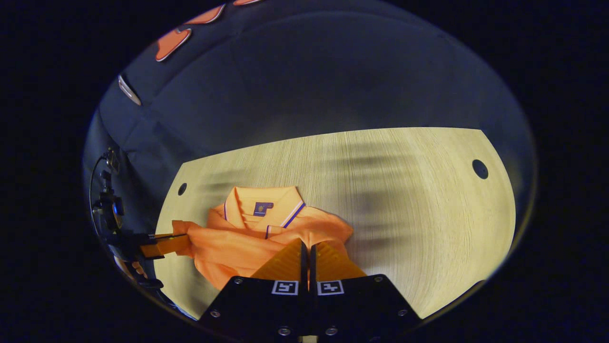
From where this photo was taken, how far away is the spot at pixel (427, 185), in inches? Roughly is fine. Estimated at 8in.
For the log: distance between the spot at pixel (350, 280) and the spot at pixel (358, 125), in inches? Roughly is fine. 13in
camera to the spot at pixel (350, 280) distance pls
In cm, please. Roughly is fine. Its depth is about 6cm.
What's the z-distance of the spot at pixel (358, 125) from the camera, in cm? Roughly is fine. Depth: 30cm.
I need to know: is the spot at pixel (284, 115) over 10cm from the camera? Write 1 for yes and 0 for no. 1
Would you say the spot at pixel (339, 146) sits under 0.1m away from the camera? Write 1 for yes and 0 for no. 0
